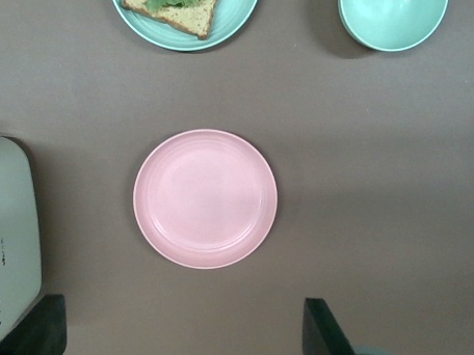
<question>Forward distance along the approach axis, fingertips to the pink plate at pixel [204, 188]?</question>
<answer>That'd be 0.406 meters.</answer>
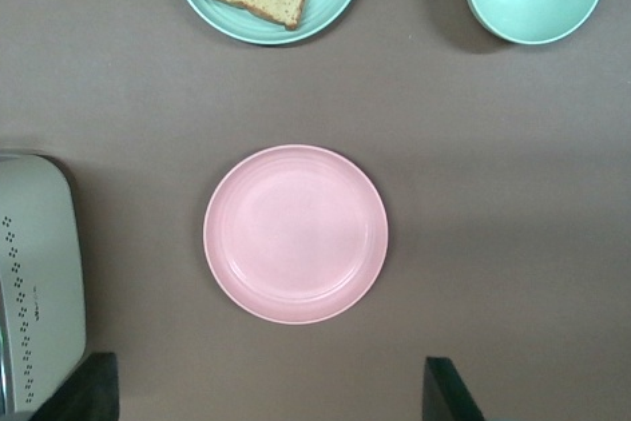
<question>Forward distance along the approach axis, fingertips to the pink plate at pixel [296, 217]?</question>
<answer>That'd be 0.407 meters.</answer>
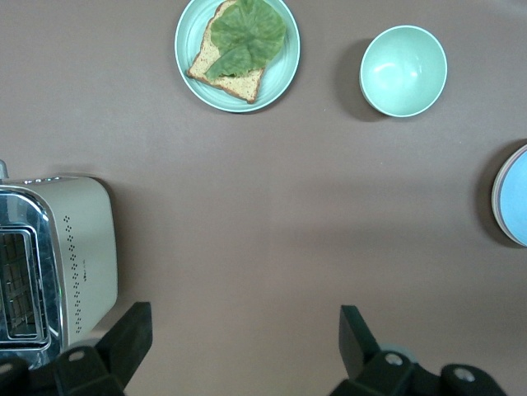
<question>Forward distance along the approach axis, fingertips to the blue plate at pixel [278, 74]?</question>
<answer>That'd be 0.378 meters.</answer>
